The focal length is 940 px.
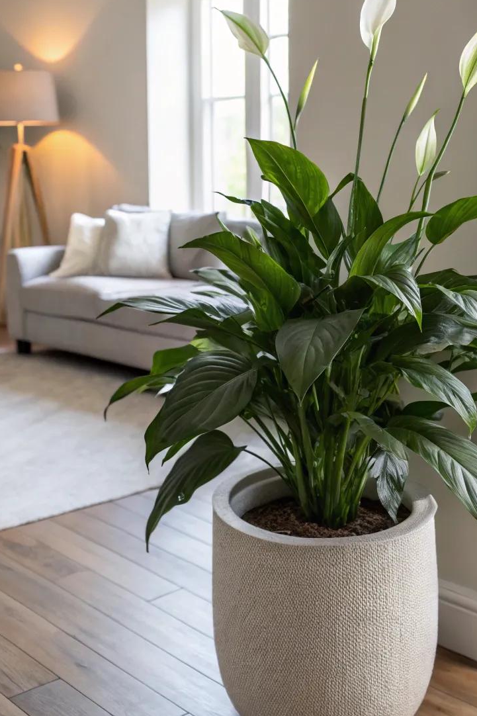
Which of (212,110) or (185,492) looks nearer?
(185,492)

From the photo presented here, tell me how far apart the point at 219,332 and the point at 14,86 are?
4753 millimetres

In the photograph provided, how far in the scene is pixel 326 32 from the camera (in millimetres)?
2296

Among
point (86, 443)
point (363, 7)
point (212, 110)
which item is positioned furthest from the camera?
point (212, 110)

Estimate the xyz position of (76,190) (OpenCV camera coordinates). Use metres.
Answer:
(-1.11, -1.14, 6.41)

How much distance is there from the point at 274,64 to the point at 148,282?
1.48 metres

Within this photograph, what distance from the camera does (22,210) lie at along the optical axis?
6677mm

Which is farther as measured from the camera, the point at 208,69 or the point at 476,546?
the point at 208,69

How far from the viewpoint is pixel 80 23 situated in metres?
6.13

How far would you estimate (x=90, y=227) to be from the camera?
5642mm

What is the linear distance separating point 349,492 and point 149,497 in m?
1.49

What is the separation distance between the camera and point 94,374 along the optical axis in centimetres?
510

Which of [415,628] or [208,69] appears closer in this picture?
[415,628]

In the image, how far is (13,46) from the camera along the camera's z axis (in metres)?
6.80

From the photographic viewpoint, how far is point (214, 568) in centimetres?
183

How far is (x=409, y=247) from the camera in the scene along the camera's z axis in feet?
5.49

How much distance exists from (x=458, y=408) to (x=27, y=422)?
292cm

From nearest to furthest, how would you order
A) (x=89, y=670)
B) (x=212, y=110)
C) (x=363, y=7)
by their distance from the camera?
(x=363, y=7) < (x=89, y=670) < (x=212, y=110)

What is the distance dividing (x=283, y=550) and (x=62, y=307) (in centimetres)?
387

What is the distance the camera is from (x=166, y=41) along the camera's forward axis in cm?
575

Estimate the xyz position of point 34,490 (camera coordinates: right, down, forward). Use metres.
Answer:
(-0.70, 0.45, 3.29)

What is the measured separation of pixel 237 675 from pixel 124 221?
392 centimetres

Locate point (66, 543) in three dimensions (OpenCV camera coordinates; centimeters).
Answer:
(-51, 55, 284)
